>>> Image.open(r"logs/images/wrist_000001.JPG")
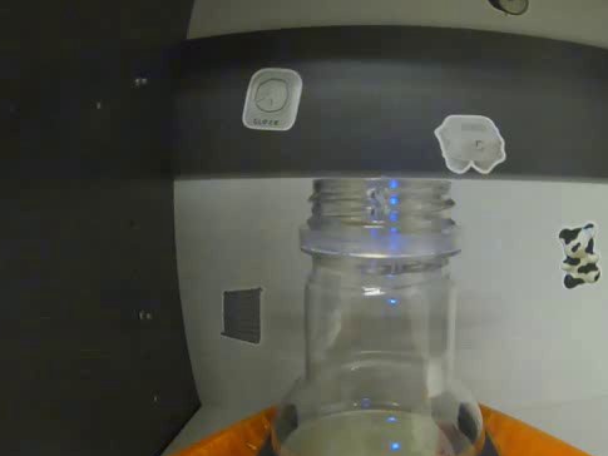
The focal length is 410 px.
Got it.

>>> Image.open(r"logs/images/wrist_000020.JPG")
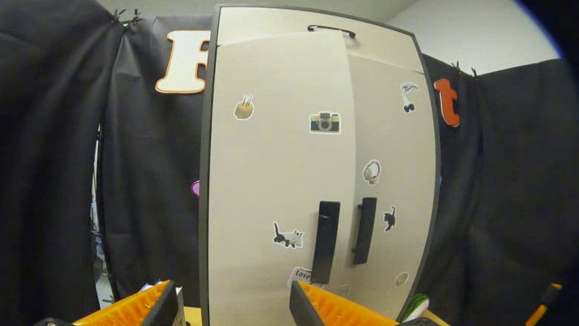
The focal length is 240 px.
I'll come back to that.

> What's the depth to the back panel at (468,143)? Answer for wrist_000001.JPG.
9.1 inches.
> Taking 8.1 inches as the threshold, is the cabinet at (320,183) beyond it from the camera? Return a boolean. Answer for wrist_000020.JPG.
True
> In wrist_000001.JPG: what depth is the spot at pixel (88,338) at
7.0 inches.
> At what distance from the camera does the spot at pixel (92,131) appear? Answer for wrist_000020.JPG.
22.0 inches.
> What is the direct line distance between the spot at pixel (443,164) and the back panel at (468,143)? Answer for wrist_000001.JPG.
0.9 inches.
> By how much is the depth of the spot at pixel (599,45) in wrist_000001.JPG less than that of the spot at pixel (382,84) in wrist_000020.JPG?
10.0 inches.
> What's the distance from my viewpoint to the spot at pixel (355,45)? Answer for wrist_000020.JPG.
18.4 inches.
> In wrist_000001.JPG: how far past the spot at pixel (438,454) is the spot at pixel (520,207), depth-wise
5.6 inches.
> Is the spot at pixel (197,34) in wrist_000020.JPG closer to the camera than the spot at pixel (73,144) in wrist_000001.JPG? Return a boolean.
False
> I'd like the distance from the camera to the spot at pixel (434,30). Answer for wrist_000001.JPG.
8.9 inches.
